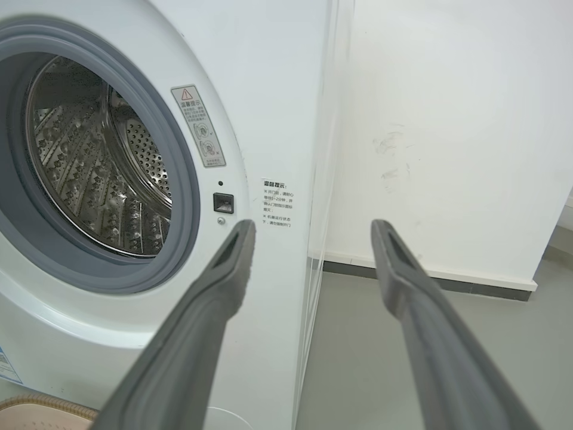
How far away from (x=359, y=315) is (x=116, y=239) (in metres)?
0.652

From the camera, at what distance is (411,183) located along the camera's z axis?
0.854m

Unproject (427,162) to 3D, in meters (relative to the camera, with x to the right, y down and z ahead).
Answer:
(0.409, -0.152, 0.821)

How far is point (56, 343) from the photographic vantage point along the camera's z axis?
0.494m

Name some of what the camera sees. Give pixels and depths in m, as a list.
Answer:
- white wall (465,120): 0.753 m

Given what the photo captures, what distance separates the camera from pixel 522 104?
2.308 feet

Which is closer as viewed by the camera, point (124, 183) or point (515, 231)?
point (124, 183)

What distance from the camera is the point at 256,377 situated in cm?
41.8

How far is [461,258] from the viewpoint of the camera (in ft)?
2.963

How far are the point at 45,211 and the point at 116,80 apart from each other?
32.3 centimetres

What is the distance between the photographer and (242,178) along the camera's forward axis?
1.030 ft

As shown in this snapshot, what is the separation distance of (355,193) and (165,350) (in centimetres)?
88.7

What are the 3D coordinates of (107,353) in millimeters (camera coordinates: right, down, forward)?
(-277, 216, 471)

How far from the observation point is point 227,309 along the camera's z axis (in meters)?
0.084

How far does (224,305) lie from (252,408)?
0.458 meters

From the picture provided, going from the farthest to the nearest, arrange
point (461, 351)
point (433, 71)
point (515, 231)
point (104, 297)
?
1. point (515, 231)
2. point (433, 71)
3. point (104, 297)
4. point (461, 351)

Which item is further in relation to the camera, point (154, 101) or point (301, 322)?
point (301, 322)

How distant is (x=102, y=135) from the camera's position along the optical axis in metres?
0.701
